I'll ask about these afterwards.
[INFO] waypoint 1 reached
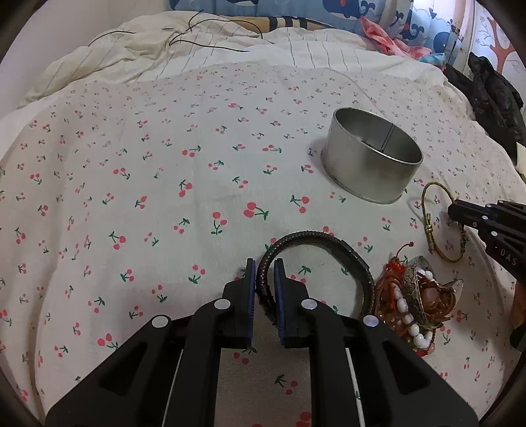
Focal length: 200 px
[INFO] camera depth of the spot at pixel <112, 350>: 8.7cm.
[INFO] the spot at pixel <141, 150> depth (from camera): 18.3cm.
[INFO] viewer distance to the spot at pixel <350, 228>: 14.8cm.
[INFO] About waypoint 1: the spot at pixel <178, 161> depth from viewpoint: 17.8cm.
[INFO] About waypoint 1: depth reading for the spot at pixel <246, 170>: 17.4cm.
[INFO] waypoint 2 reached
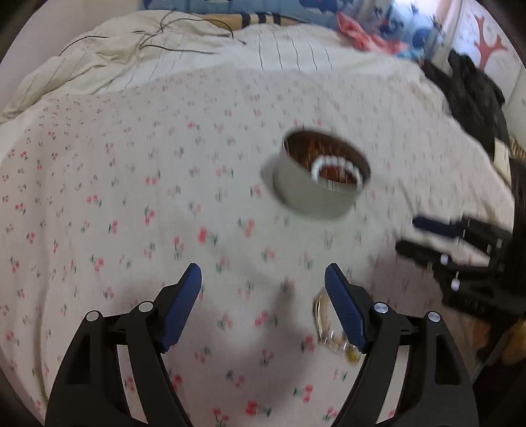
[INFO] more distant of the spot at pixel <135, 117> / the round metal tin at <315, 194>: The spot at pixel <135, 117>.
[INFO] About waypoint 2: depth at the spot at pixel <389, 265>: 17.5cm.
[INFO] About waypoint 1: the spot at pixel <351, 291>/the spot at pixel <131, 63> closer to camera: The spot at pixel <351, 291>.
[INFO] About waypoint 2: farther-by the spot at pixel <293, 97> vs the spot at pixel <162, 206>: 14.2cm.
